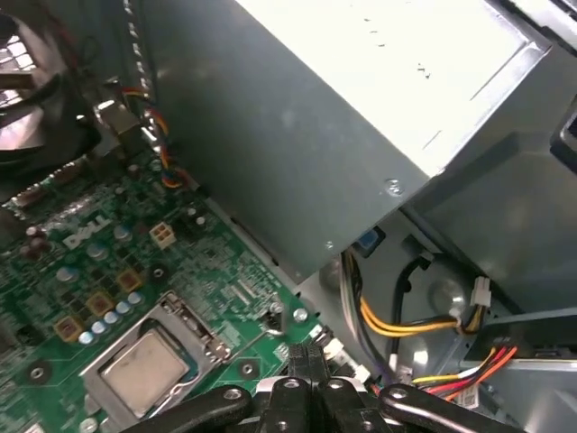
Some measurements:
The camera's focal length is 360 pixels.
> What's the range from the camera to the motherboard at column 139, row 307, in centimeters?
The camera is 19.7cm from the motherboard at column 139, row 307.
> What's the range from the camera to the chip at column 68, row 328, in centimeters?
The camera is 18.0cm from the chip at column 68, row 328.
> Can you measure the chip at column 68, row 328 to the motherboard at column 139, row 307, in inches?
Straight line: 1.4in.
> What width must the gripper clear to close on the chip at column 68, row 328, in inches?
Maybe 0.5in.
